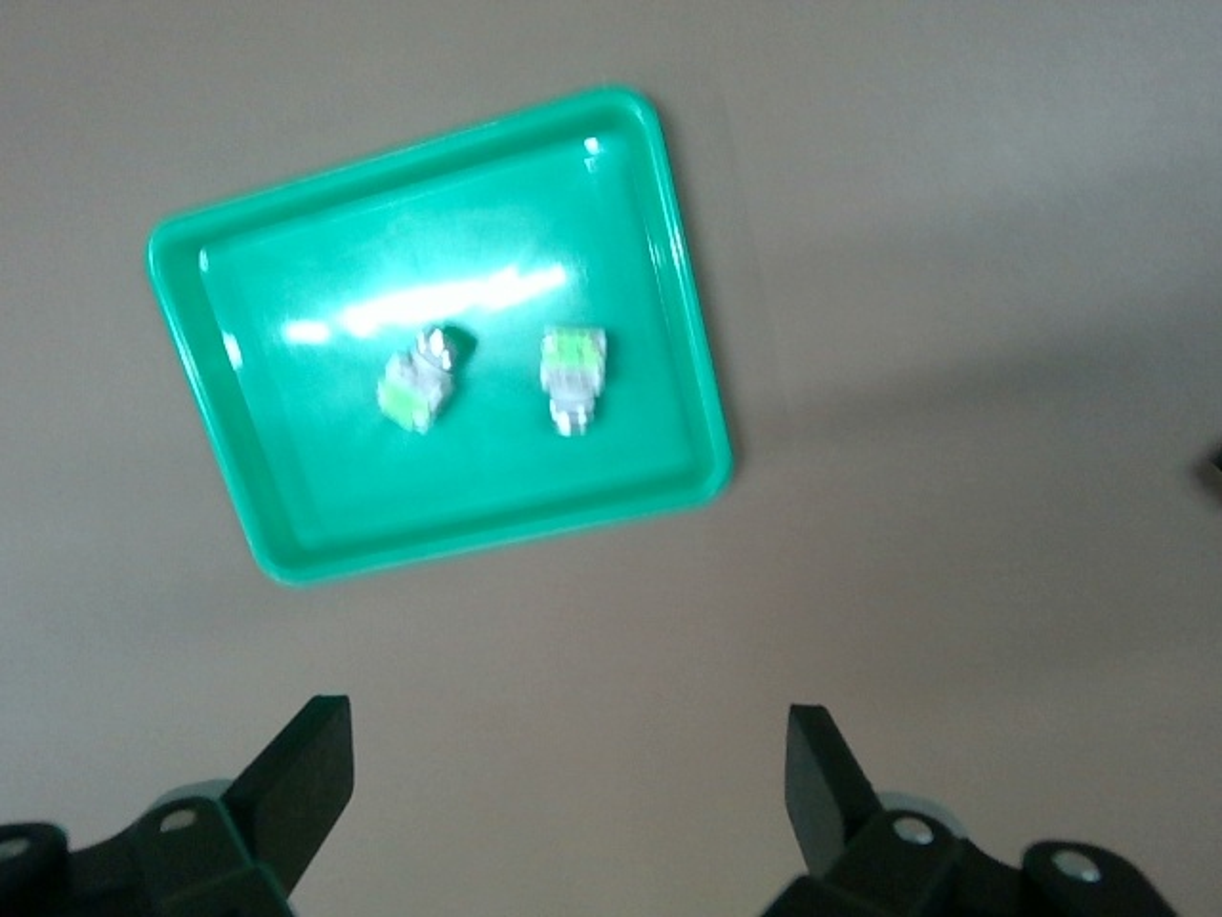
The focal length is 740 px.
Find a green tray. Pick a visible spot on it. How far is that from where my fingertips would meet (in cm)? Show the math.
Where the fingertips would meet: pixel (570, 746), depth ≈ 16.4 cm
Green tray: pixel (520, 224), depth ≈ 46.2 cm
Ahead = object depth - fingertip depth = 46.2 - 16.4 = 29.8 cm
Right of the fingertips ≈ -5.0 cm
Down from the fingertips ≈ -21.4 cm
Total distance = √(ahead² + right² + down²) = √(29.8² + (-5.0)² + (-21.4)²) = 37.0 cm
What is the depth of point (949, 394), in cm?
46.5
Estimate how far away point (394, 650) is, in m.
0.548
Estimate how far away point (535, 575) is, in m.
0.523
